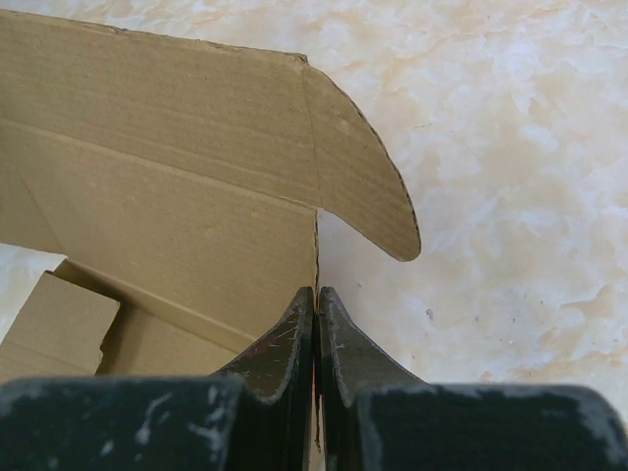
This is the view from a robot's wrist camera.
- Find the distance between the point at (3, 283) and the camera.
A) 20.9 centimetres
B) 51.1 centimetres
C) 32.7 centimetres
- C
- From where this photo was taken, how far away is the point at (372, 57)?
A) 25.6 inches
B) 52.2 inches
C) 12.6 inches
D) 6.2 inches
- C
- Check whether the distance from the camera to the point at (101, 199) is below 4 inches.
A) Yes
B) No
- B
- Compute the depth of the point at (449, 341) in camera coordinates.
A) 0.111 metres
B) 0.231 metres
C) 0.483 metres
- B
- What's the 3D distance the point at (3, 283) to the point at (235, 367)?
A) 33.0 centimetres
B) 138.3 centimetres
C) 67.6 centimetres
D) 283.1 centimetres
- A
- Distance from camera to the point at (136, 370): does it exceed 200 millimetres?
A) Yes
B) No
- A
